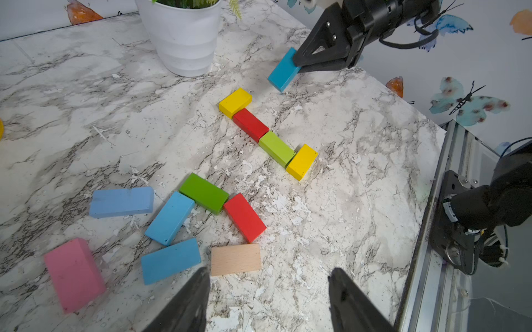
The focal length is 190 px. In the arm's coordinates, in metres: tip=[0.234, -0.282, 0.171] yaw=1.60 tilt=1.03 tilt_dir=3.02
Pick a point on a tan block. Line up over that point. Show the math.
Tan block: at (236, 259)
Where the gripper would land: (237, 283)
Gap right in the image ≈ -0.004 m
Gap up in the image ≈ 0.024 m
Image right, in the arm's axes = (cos(yaw), sin(yaw)) = (cos(1.60), sin(1.60)) = (-0.029, 1.000)
Image up, in the arm's axes = (-sin(yaw), cos(yaw)) = (-1.000, -0.029)
Move = gap right × image right + gap up × image up = -0.004 × (-0.029, 1.000) + 0.024 × (-1.000, -0.029) = (-0.024, -0.005) m
Goal = tip + move = (0.234, -0.282) + (-0.024, -0.005) = (0.210, -0.287) m
Length of the move = √((-0.024)² + (-0.005)²) = 0.025 m
Lined up to begin with (within 0.02 m)? 0.025 ≥ 0.02, so no
